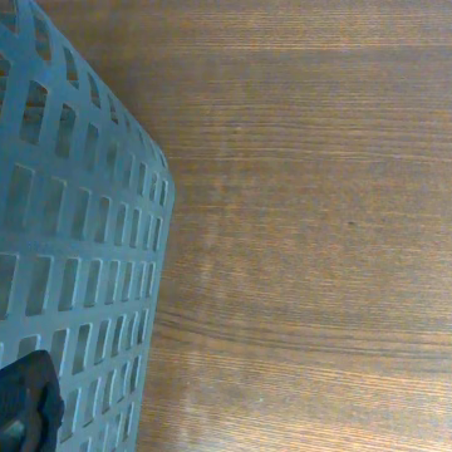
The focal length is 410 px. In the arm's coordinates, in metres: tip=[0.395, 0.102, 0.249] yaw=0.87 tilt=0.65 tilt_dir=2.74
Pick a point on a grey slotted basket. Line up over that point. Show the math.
Grey slotted basket: pixel (21, 255)
Spot straight below the gripper: (325, 315)
Gap right in the picture ≈ -0.114 m
Gap up in the picture ≈ 0.032 m
Picture right, in the arm's axes = (cos(yaw), sin(yaw)) = (cos(0.87), sin(0.87)) = (0.645, 0.764)
Picture up, in the arm's axes = (-sin(yaw), cos(yaw)) = (-0.764, 0.645)
Move = gap right × picture right + gap up × picture up = -0.114 × (0.645, 0.764) + 0.032 × (-0.764, 0.645) = (-0.098, -0.066) m
Goal = tip + move = (0.395, 0.102) + (-0.098, -0.066) = (0.297, 0.036) m
Length of the move = √((-0.098)² + (-0.066)²) = 0.118 m
Lined up already (within 0.02 m)? 0.118 ≥ 0.02, so no
